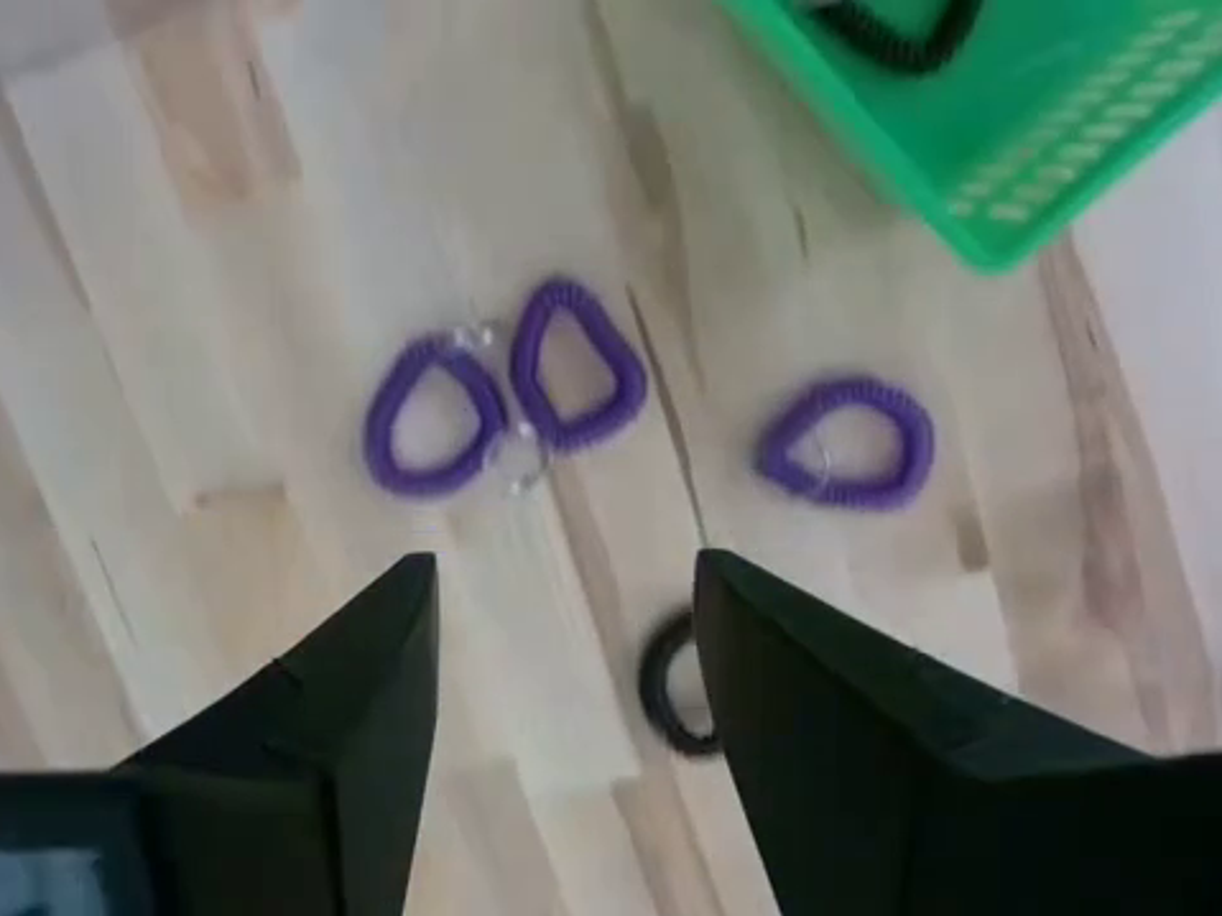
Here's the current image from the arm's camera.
Prompt: Can I get the width of the purple keychain at <883, 493>, in m?
Response: 0.051 m

Prompt: Could you estimate how far the black spring keychain at <912, 54> is from the camera, in m?
Response: 0.236 m

Prompt: the depth at the purple keychain at <883, 493>, in m?
Response: 0.267 m

